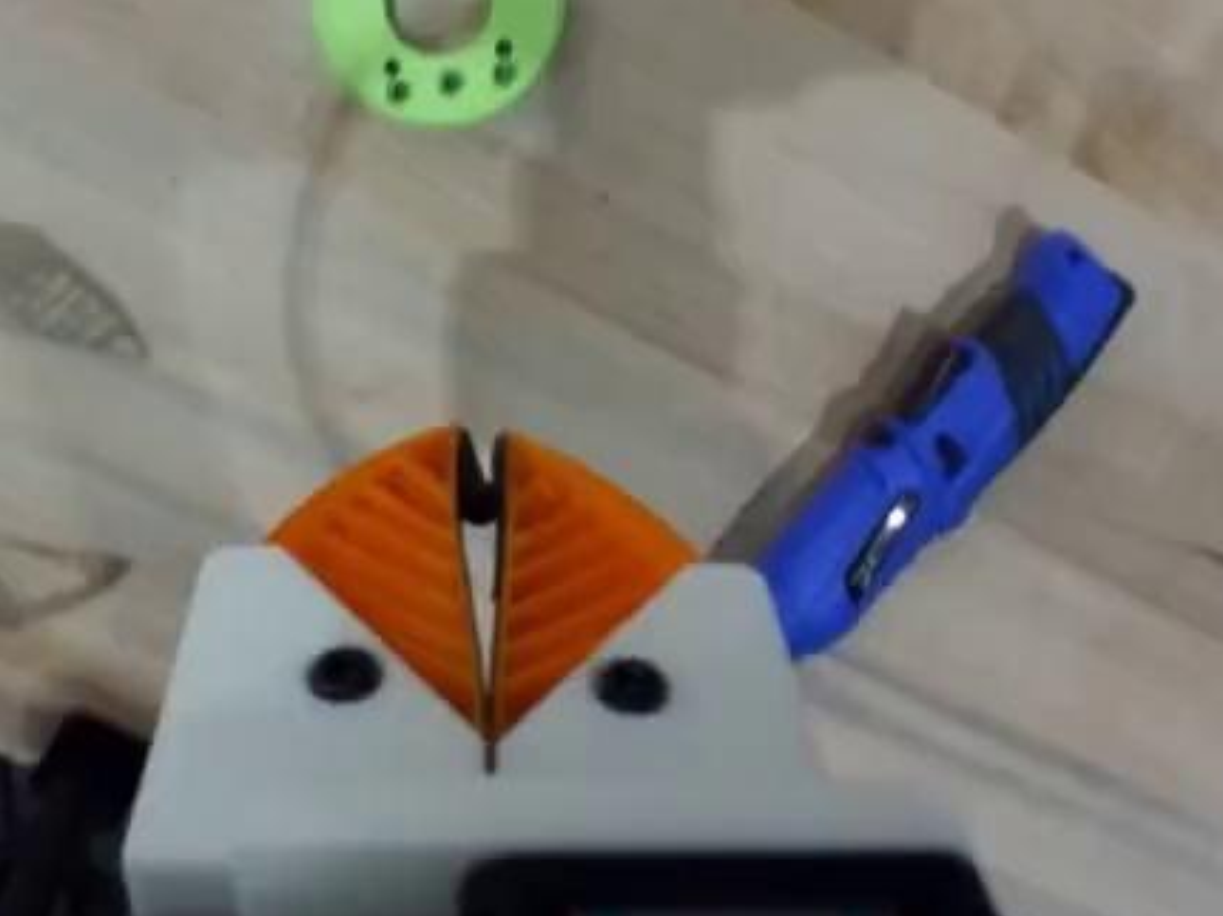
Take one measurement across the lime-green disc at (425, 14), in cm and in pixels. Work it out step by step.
True size ≈ 8.6 cm
Edges: (314, 14), (561, 14)
Size in the image = 561 − 314 = 247 px
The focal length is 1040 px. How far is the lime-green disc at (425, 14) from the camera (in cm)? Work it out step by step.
Depth = focal length × true size ÷ size in the image = 1040 × 8.6 ÷ 247 = 36.2 cm
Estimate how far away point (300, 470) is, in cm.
43.7
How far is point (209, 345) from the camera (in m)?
0.420
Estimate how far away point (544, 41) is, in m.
0.364
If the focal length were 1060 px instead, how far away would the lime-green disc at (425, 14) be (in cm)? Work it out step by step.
Depth = focal length × true size ÷ size in the image = 1060 × 8.6 ÷ 247 = 36.9 cm
